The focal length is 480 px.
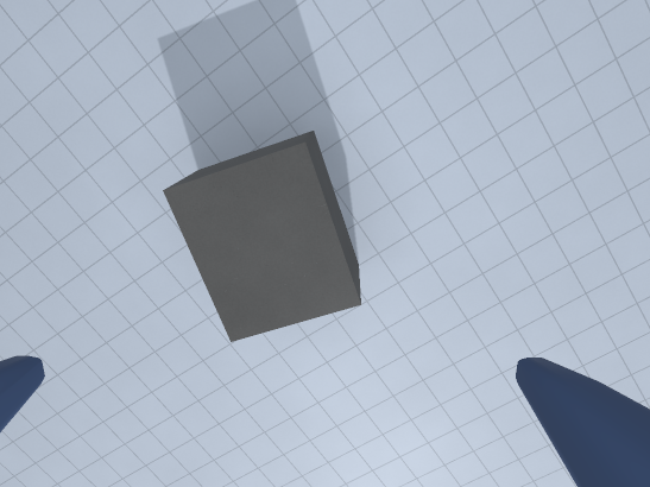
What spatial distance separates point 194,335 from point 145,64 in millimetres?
128

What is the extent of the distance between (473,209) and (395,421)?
11.9 centimetres

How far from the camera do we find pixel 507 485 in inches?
10.40

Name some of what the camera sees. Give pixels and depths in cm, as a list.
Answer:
- block [269, 238]: 17.9 cm

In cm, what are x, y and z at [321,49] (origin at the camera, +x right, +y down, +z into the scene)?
(-0.1, -7.9, 19.9)

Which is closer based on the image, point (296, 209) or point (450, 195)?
point (296, 209)

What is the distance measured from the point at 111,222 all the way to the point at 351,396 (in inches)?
5.76

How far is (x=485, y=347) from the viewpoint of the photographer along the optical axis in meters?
0.24

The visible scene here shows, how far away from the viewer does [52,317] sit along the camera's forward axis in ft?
0.80

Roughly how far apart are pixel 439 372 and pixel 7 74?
239 millimetres

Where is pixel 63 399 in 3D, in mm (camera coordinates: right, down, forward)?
(-140, 84, 259)

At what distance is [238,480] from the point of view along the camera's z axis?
0.891 feet

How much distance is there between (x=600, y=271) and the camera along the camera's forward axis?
0.732ft

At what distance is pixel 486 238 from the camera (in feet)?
0.72

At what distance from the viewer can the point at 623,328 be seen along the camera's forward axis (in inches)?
9.12

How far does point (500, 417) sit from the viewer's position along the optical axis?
251 millimetres

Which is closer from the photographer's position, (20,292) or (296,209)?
(296,209)
